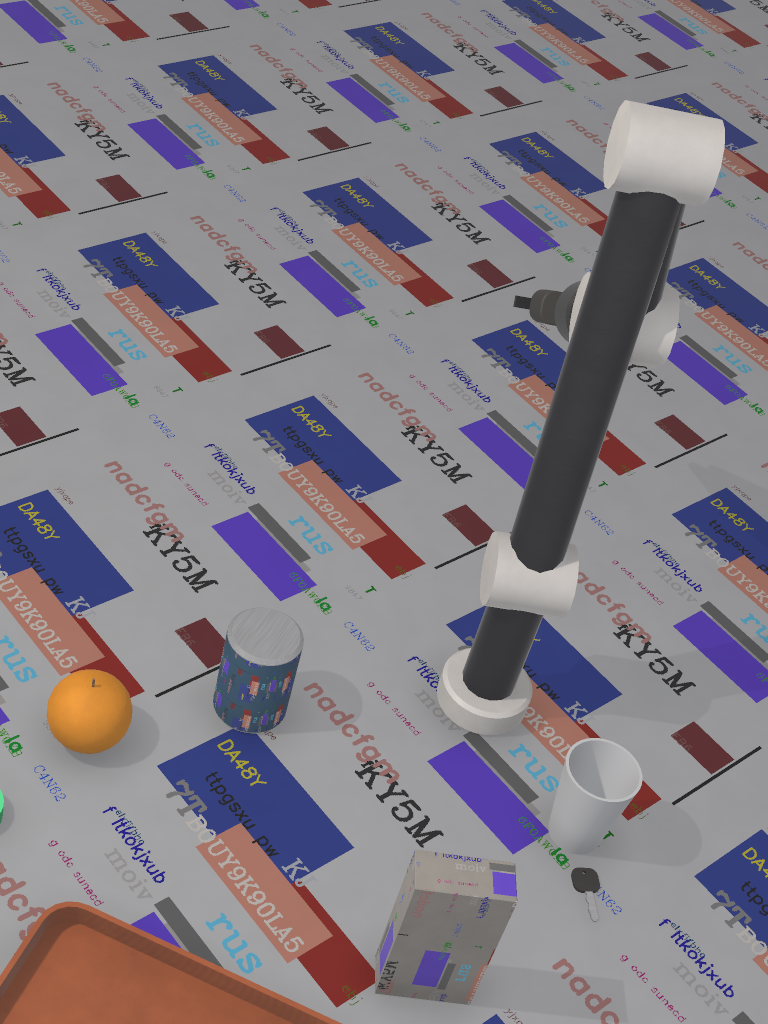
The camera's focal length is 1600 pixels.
real distance the box at pixel <445, 927> to the key at pixel <587, 887>: 24 cm.
foreground pick, the box at pixel <445, 927> vs the cup at pixel <602, 778>: The box.
the key at pixel <587, 887> camera distance: 152 cm.
